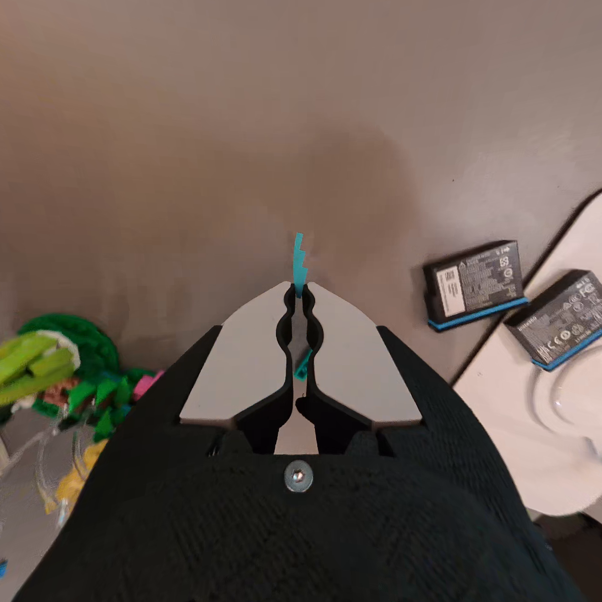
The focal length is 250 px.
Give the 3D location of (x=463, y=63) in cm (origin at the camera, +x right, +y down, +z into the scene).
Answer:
(8.2, -12.0, 12.8)

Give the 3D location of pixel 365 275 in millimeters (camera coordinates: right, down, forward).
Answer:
(40, -16, 157)

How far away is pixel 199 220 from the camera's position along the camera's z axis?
0.146 meters

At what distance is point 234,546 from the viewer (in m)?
0.041

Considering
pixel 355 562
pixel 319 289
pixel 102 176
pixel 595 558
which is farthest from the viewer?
pixel 595 558

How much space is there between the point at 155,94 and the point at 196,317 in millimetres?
121

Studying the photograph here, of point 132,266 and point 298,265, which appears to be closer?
point 298,265

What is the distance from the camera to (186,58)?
0.125m

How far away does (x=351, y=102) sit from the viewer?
0.431 feet

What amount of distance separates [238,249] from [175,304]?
5.4 centimetres

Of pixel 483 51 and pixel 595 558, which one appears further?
pixel 595 558

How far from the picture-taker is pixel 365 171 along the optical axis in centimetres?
14.1

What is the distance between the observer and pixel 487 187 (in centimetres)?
14.4

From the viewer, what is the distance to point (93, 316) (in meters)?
0.160

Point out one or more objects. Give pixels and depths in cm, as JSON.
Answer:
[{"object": "grey table", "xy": [195, 130], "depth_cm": 13.4}, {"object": "batteries", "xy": [472, 280], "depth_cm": 14.8}, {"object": "green model", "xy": [65, 374], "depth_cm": 14.1}]

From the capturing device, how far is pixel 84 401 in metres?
0.143

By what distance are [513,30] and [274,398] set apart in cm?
20.2

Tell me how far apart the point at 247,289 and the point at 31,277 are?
5.09 inches
